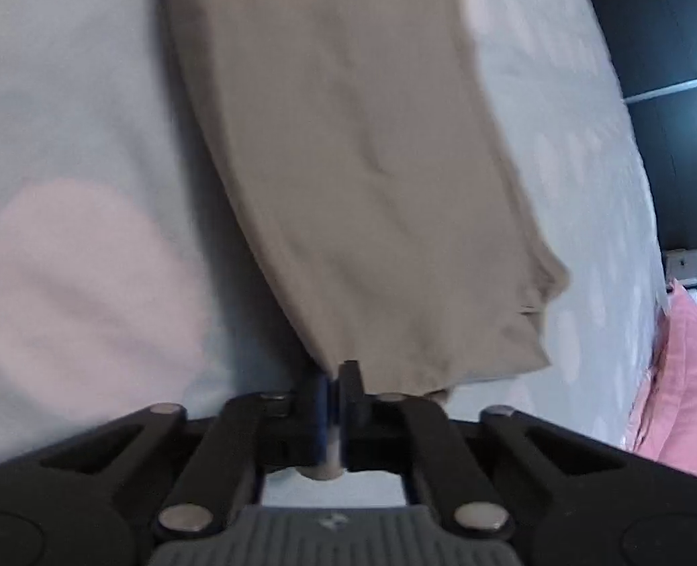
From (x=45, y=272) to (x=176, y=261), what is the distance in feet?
0.144

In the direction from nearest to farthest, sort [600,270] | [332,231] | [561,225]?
[332,231], [561,225], [600,270]

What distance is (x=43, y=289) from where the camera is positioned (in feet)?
0.395

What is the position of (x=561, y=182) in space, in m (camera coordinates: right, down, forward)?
(0.238, -0.109, 0.518)

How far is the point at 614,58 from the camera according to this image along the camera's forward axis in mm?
1942

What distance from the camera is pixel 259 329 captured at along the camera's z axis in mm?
171

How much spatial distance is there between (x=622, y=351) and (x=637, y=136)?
178.7 centimetres

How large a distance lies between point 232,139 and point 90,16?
66 millimetres

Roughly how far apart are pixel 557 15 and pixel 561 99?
25.9 cm

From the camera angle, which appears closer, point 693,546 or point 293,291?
point 693,546

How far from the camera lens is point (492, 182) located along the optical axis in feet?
0.890

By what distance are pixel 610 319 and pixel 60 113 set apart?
0.688 meters

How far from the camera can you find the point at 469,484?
0.216ft

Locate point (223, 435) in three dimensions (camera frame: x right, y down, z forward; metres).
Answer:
(-0.021, 0.026, 0.080)

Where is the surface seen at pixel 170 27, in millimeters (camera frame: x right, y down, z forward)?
(-63, -91, 156)

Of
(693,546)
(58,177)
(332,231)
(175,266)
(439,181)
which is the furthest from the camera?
(439,181)

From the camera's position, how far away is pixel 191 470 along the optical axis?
6.8cm

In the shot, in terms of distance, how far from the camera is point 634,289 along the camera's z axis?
33.55 inches

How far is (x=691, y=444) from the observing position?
69.0 centimetres

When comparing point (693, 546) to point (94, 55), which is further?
point (94, 55)

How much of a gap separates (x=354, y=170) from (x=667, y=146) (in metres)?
2.354

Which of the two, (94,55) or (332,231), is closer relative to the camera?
(94,55)

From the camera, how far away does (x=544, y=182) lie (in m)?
0.465
